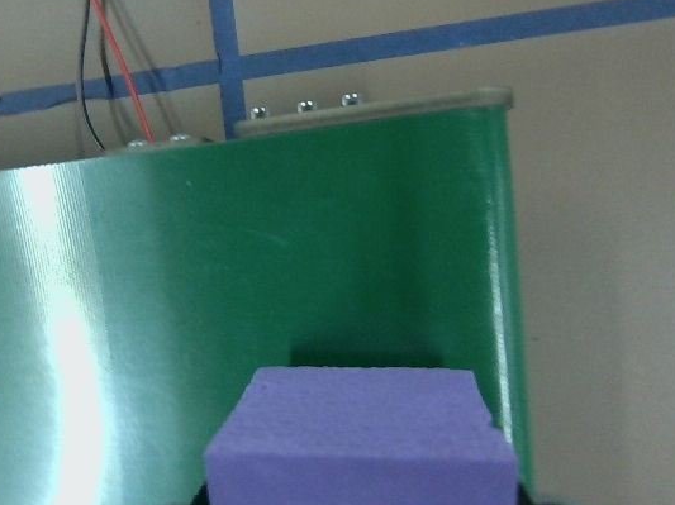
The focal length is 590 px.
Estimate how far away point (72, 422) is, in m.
0.19
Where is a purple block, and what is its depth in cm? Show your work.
Position in the image: (334, 461)
Opposite edges: (205, 461), (516, 461)
Apparent span = 516 - 205 = 311 px
True span ≈ 6.0 cm
Distance = focal length * true span / apparent span = 590 * 6.0 / 311 = 11.4 cm
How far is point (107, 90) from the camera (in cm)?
25.4
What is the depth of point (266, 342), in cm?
17.8
